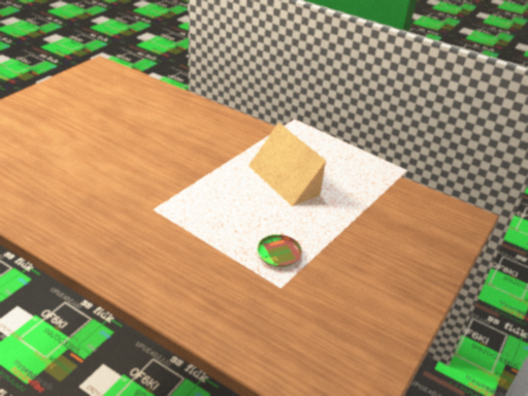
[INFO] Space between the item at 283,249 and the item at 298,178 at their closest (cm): 9 cm
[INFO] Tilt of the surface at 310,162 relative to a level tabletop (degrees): 50°
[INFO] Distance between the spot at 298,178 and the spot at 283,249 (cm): 15 cm
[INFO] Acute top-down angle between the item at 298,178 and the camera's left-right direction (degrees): 55°
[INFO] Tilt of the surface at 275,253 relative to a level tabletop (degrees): 0°
